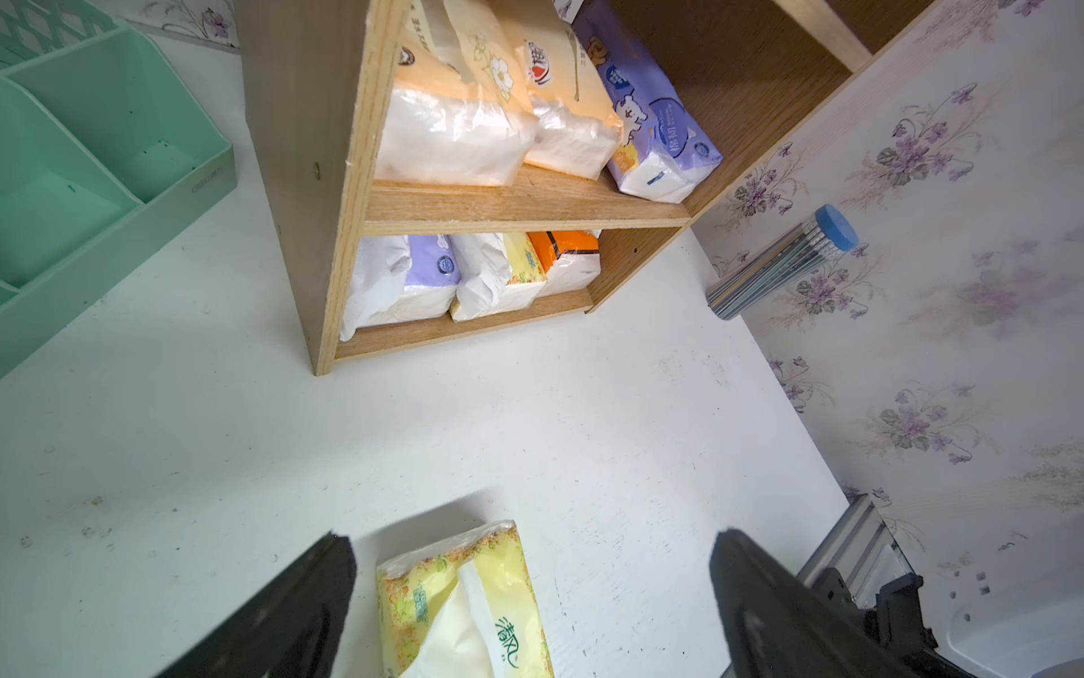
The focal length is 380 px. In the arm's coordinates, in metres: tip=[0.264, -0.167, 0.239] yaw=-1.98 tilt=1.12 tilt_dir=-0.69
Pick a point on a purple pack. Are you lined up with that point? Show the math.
Purple pack: at (668, 156)
Where the gripper would land if lowered vertically: (381, 579)
Error right in the image ≈ 0.121 m
Error up in the image ≈ 0.255 m
Image right, in the arm's axes = (cos(yaw), sin(yaw)) = (cos(-1.98), sin(-1.98)) = (-0.398, -0.917)
Image up, in the arm's axes = (-sin(yaw), cos(yaw)) = (0.917, -0.398)
Move = error right × image right + error up × image up = 0.121 × (-0.398, -0.917) + 0.255 × (0.917, -0.398) = (0.186, -0.212) m
New position = tip + move = (0.264, -0.167) + (0.186, -0.212) = (0.450, -0.379) m
Length of the move = √(0.186² + (-0.212)²) = 0.282 m
Lined up (within 0.02 m)? 0.282 ≥ 0.02, so no
